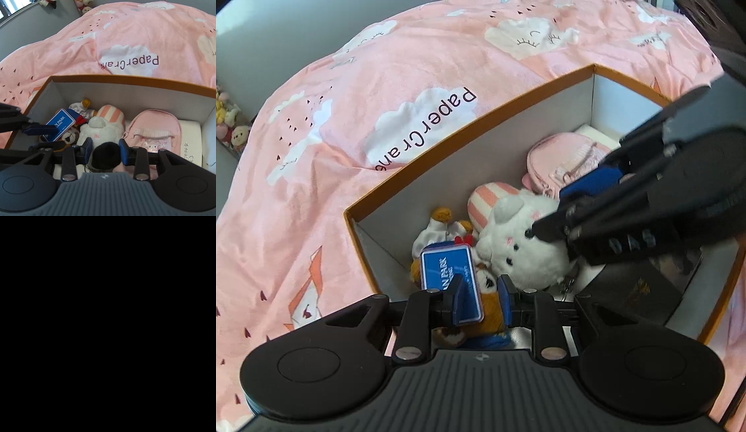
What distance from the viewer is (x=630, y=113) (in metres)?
0.21

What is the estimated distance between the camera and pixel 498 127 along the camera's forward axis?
0.18m

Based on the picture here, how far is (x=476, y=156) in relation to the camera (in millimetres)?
189

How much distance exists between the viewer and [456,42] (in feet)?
0.93

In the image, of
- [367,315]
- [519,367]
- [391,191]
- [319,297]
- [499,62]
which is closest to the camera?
[519,367]

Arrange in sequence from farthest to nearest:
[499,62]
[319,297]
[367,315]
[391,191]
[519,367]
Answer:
[499,62], [319,297], [391,191], [367,315], [519,367]

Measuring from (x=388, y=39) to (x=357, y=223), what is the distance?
338mm

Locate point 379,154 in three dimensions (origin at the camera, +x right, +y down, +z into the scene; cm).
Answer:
(-12.8, -8.7, 27.9)

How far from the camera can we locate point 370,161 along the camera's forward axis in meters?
0.28

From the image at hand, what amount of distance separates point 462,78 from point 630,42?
336mm

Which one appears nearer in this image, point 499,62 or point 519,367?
point 519,367

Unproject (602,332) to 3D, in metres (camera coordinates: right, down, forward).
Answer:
(0.037, 0.033, 0.066)

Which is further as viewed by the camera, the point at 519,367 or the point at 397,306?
the point at 397,306

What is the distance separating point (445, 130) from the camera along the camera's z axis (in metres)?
0.28

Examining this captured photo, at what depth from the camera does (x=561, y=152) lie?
0.21m

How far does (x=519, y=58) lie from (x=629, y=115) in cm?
19.7

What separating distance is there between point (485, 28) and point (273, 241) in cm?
45.7

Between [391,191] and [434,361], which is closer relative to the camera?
[434,361]

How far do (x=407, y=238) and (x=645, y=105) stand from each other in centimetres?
26.1

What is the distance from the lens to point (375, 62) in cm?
28.0

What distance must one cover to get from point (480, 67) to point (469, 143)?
174mm

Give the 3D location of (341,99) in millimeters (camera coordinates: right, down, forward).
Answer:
(-210, -184, 286)

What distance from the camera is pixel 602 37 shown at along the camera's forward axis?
12.95 inches
